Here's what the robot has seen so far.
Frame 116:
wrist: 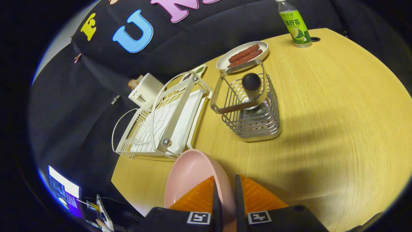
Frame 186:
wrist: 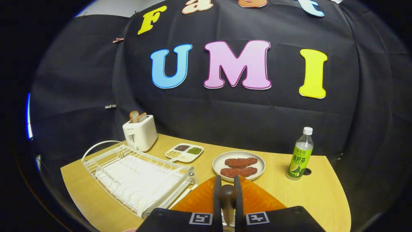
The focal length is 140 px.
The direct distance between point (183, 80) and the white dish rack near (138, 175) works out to 58.8 cm.
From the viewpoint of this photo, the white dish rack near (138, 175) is 44.1 cm away.
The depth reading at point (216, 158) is 51.3 cm.
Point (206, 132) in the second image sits 76.2 cm from the camera.
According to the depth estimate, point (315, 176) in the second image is 32.0 cm from the camera.
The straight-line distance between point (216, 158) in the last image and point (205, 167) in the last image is 6.2 cm.
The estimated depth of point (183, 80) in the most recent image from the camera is 74.3 cm.
